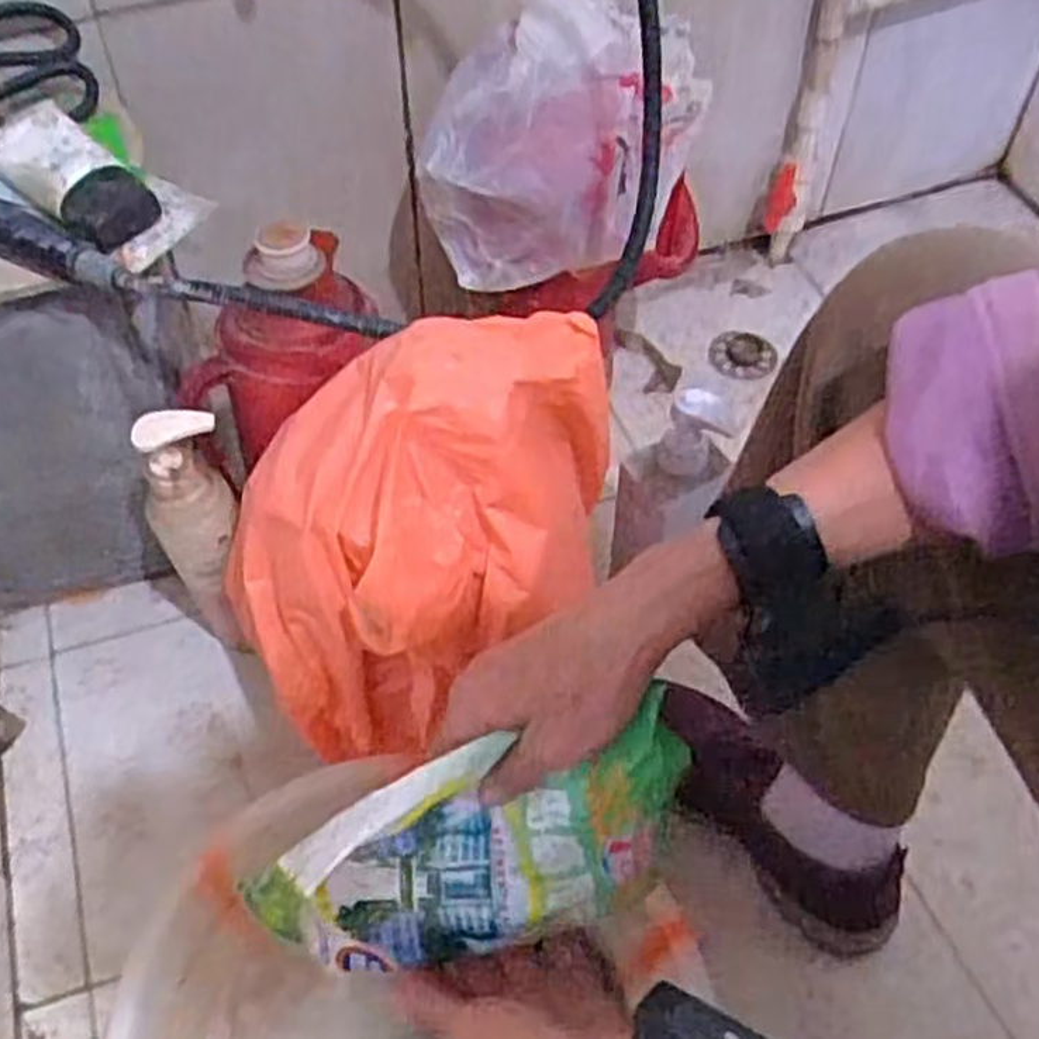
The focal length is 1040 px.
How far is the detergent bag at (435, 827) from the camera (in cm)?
47.3
